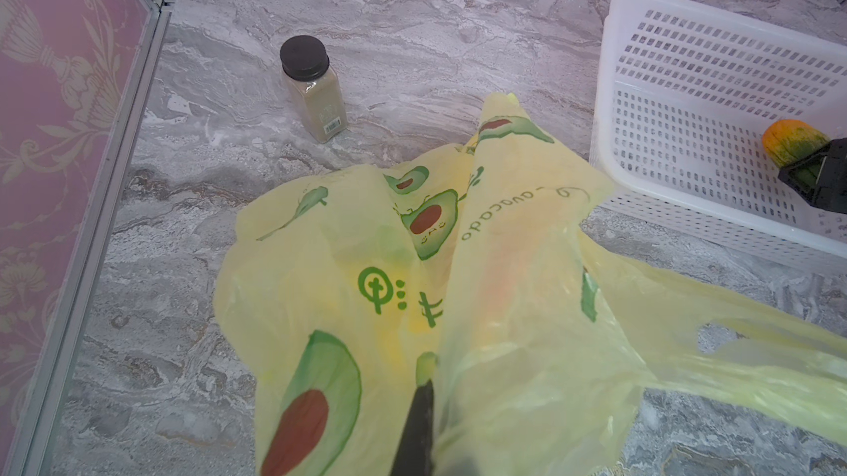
Jaw opening for the small bottle in centimetres? Reply in plain English.

Width-wise, the small bottle comes in at 4.9 cm.

Between the small bottle seen at 311,77 and the white perforated basket seen at 703,73, what's the distance in centimetres? Reply in plain English.

Between the small bottle seen at 311,77 and the white perforated basket seen at 703,73, the distance is 48.7 cm.

Give the depth of the white perforated basket relative to the camera. Measure in centimetres. Reply in plain English.

From where the picture was taken, the white perforated basket is about 43.9 cm away.

Camera distance of the small bottle in centimetres? Reply in plain English.

In camera coordinates, the small bottle has a depth of 32.0 cm.

